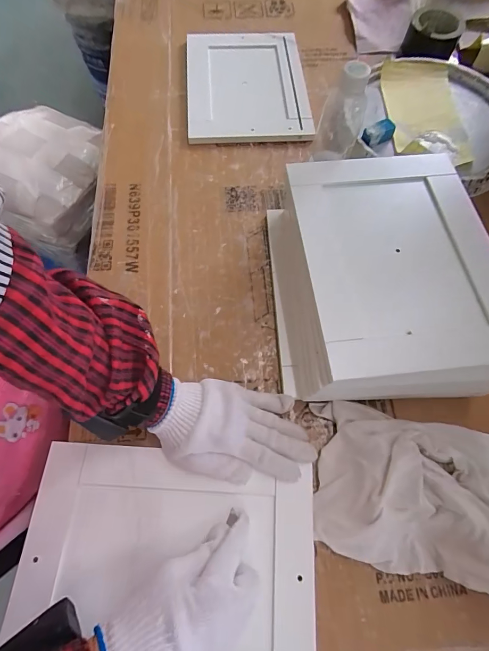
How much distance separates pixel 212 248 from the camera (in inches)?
19.81

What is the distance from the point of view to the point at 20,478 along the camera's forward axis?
0.39 meters

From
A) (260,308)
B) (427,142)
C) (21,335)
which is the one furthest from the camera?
(427,142)

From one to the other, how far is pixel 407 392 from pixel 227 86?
68.6cm

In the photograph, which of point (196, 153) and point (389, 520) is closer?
point (389, 520)

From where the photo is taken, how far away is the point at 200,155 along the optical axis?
576 mm

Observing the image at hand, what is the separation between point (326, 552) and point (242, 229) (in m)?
0.42

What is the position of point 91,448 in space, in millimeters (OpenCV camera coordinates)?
(-170, 136, 386)

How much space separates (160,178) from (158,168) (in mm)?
23

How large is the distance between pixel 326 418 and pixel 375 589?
16.9 centimetres

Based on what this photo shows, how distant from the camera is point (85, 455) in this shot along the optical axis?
15.09 inches

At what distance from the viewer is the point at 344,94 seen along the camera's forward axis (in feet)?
1.34

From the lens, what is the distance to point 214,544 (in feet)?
1.10

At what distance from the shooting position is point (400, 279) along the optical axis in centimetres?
54.4

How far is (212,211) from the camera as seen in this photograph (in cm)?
53.1

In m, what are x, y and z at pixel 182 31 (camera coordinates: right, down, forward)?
(-0.171, -0.815, 0.955)

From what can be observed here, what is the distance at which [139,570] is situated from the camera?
13.43 inches

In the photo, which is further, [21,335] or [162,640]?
[162,640]

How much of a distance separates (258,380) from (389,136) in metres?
0.43

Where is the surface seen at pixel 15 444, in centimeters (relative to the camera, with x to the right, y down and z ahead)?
(-25.1, 13.0, 38.0)

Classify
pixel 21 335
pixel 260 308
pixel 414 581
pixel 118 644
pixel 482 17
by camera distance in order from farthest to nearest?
1. pixel 482 17
2. pixel 260 308
3. pixel 414 581
4. pixel 118 644
5. pixel 21 335

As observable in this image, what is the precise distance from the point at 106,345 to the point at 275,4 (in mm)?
769

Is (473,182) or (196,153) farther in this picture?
(196,153)
